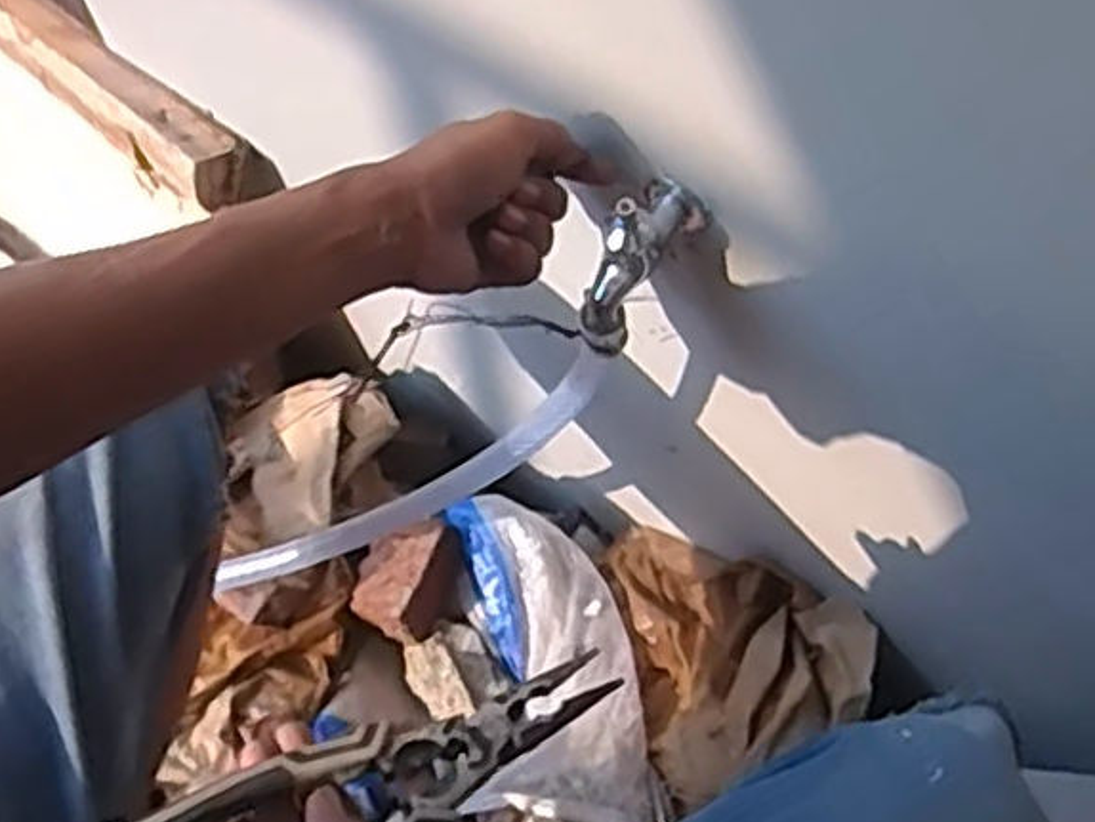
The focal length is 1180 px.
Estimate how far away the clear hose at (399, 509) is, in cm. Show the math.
Edge pixels: (216, 597), (612, 358)
Actual size: about 27.9 cm
Size in pixels = sqrt((612 - 216)^2 + (597 - 358)^2) = 463 px
Depth = focal length * actual size / size in pixels = 1180 * 27.9 / 463 = 71.1 cm
